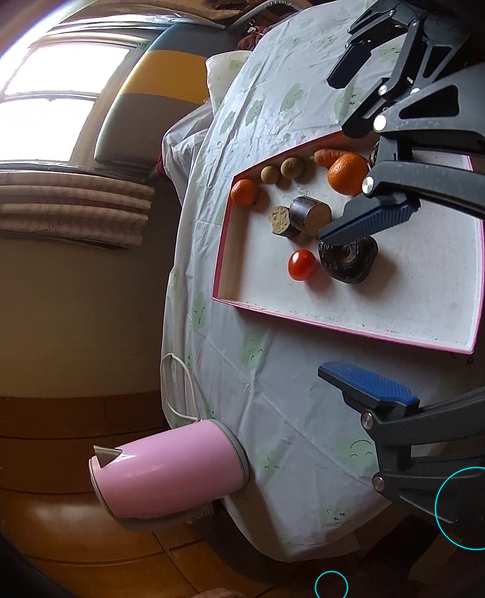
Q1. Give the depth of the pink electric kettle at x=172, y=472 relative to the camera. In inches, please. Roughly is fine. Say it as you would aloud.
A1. nine inches

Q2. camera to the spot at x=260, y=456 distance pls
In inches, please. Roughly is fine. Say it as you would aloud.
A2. eleven inches

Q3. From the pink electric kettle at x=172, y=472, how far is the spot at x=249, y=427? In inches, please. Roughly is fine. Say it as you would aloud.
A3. five inches

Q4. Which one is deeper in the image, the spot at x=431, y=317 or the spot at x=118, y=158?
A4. the spot at x=118, y=158

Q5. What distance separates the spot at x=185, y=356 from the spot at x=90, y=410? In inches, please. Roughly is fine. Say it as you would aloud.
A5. fifty-one inches

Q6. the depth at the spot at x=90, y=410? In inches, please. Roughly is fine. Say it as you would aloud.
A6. forty-three inches

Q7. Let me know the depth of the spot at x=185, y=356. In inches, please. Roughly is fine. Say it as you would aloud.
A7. seventeen inches

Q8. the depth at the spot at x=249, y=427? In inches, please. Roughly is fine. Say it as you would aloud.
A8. twelve inches

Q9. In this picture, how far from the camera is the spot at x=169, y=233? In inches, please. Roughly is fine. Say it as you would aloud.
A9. forty-seven inches

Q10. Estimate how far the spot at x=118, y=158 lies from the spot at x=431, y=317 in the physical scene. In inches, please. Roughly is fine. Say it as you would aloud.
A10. forty-nine inches

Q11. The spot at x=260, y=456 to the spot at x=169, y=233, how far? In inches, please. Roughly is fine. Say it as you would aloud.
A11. forty-eight inches

